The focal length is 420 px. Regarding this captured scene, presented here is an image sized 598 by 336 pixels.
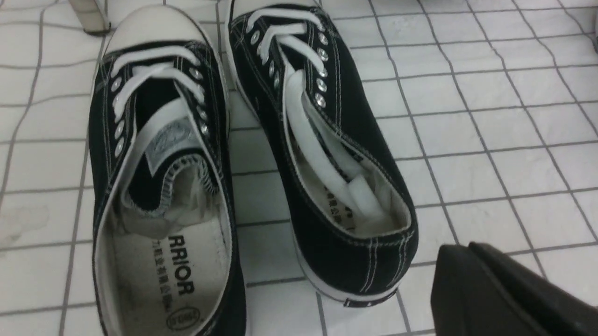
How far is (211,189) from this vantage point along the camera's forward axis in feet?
0.728

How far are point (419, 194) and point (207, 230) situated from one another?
15.0 cm

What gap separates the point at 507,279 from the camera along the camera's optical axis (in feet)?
0.317

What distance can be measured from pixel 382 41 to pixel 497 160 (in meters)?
0.143

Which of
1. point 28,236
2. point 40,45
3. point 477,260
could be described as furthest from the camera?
point 40,45

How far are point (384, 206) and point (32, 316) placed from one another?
0.671ft

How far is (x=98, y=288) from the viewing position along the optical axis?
0.182m

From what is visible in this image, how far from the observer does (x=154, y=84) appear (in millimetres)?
237

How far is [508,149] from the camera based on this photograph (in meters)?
0.318

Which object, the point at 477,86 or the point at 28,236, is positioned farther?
the point at 477,86

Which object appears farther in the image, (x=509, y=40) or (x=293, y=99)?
(x=509, y=40)

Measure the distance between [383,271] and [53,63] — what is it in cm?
30.5

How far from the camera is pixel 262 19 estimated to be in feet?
0.945

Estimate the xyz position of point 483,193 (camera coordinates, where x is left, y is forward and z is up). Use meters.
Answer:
(-0.129, 0.298, -0.014)

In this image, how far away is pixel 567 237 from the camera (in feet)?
0.929

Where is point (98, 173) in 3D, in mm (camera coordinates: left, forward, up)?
(105, 219, 0)

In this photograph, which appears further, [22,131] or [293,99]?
[22,131]

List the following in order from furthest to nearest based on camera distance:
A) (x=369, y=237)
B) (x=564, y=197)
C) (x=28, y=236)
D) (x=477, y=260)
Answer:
(x=564, y=197) > (x=28, y=236) > (x=369, y=237) > (x=477, y=260)

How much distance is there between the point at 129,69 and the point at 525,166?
0.916ft

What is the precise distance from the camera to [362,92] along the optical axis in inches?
10.56

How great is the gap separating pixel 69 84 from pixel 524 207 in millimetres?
346

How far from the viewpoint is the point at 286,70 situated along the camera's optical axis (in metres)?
0.247

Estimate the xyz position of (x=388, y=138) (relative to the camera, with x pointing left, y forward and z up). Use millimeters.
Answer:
(-66, 318, 26)
